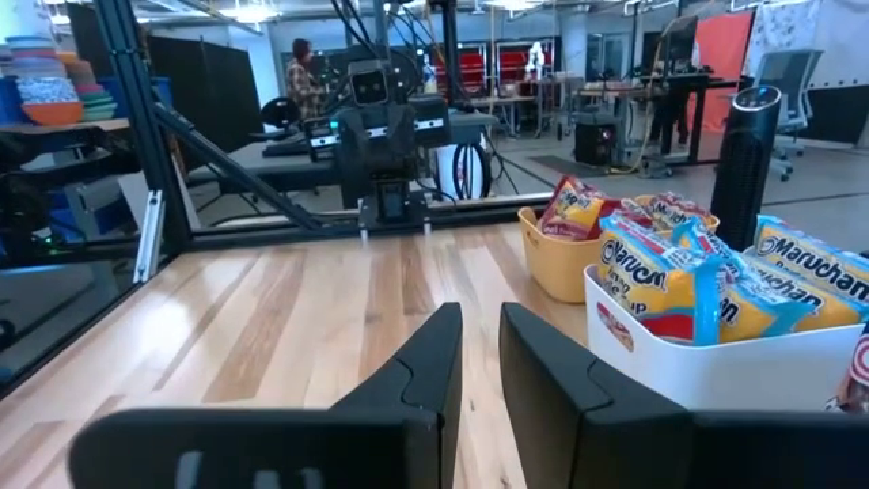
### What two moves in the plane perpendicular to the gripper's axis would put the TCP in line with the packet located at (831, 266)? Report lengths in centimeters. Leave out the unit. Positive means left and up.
[-22.9, -4.9]

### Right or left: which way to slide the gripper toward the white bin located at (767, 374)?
right

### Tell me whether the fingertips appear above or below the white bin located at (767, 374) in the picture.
above

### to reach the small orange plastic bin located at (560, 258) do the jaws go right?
yes

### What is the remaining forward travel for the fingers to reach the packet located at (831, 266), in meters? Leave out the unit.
0.150

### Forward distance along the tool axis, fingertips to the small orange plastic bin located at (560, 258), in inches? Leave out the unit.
13.5

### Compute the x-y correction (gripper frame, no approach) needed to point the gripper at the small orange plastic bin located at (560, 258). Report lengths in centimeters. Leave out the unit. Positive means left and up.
[-11.8, -12.2]

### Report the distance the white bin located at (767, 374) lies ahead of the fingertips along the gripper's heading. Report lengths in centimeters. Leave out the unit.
12.6

